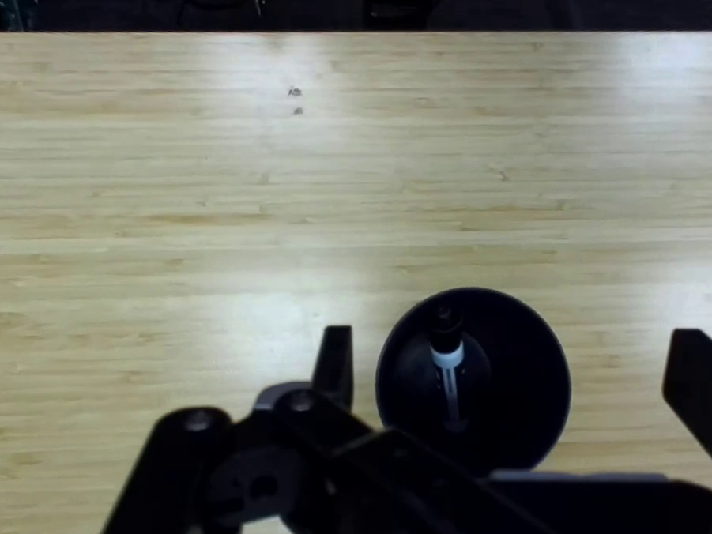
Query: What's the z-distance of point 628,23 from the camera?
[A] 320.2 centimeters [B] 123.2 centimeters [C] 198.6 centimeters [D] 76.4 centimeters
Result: B
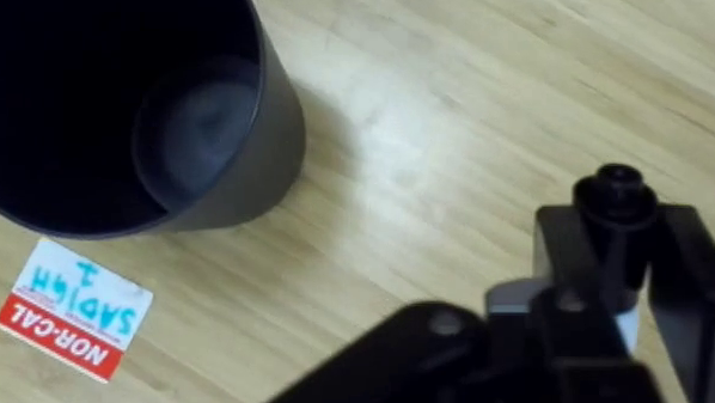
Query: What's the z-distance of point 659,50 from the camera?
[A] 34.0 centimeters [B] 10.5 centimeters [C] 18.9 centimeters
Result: A
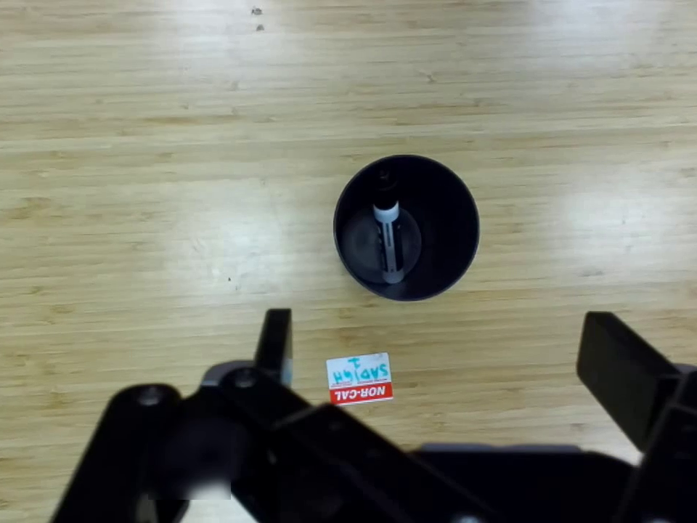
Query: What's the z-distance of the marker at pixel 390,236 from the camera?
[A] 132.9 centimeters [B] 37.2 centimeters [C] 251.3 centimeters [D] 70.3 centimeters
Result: B
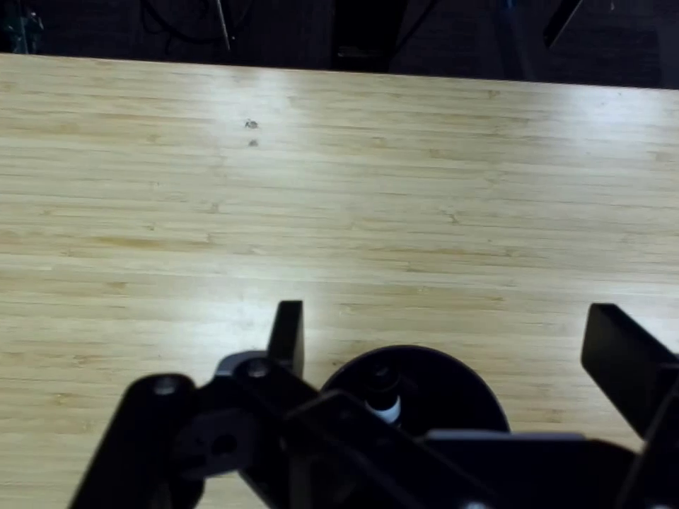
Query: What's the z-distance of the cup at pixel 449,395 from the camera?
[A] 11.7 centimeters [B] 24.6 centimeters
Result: B
